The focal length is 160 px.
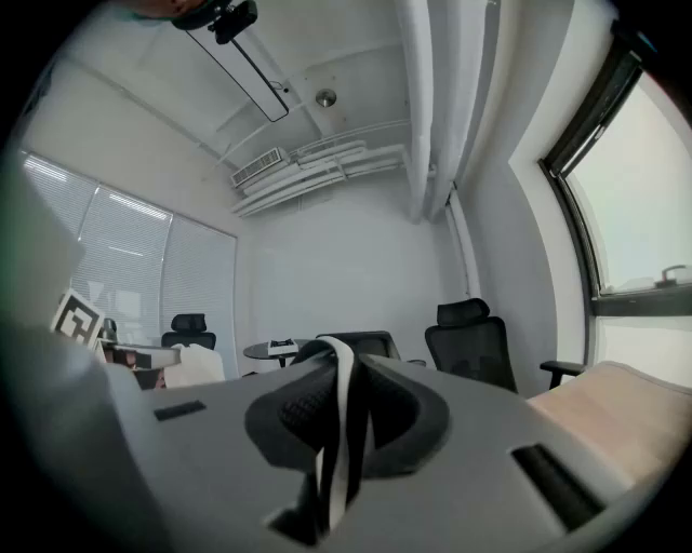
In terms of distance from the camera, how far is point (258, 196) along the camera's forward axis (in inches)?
84.67

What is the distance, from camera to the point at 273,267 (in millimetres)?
2482

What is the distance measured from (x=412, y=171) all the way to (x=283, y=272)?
213.5cm

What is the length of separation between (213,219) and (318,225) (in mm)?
1720

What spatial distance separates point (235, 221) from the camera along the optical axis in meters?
2.448

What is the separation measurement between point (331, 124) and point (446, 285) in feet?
8.114

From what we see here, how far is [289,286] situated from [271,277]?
400 millimetres

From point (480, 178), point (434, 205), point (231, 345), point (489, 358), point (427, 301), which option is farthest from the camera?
point (231, 345)

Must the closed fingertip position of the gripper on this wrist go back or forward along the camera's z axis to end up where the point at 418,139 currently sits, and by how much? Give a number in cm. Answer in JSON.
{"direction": "forward", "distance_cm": 67.1}

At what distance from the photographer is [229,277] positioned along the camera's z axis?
2275 mm

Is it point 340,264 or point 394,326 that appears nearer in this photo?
point 394,326

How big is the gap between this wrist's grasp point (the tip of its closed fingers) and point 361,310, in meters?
1.880

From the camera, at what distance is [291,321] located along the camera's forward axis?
221.1 centimetres

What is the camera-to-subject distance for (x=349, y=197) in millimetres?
2264

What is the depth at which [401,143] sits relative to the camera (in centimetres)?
195.2

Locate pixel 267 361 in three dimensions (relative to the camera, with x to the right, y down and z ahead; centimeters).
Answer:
(-130.9, 136.3, 222.2)

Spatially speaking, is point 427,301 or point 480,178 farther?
point 427,301

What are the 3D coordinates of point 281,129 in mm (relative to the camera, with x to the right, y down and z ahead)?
(-989, -2088, 1758)

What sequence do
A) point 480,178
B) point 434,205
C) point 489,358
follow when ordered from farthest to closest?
point 434,205 → point 480,178 → point 489,358

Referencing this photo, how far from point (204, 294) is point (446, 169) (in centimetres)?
308.2

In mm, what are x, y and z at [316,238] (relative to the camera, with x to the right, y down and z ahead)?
(-505, -537, 2315)

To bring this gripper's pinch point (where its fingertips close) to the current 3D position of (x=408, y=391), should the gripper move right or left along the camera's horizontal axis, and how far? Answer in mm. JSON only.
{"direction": "right", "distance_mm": 31}

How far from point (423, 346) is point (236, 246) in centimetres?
316.0

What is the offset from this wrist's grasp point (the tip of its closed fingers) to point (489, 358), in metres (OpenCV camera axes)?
(0.816, 0.435, 0.613)

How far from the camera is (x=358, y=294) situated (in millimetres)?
1986

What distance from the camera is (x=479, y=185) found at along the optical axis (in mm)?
1081

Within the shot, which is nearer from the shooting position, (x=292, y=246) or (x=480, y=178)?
(x=480, y=178)
